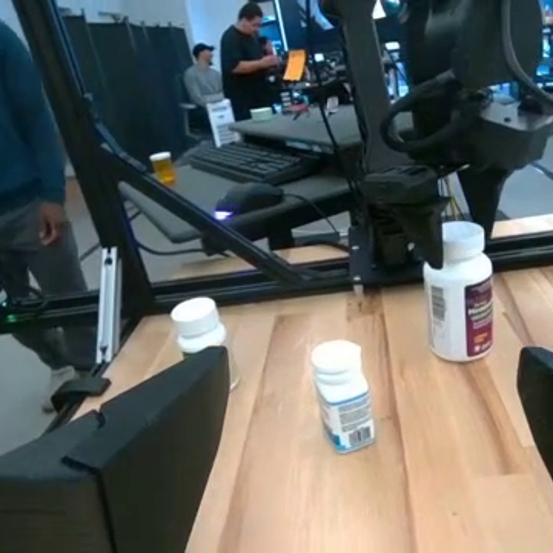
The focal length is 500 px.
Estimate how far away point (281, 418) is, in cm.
46.2
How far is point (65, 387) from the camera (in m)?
0.547
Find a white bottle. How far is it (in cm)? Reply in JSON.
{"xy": [456, 283], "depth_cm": 45.7}
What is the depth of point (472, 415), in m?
0.430
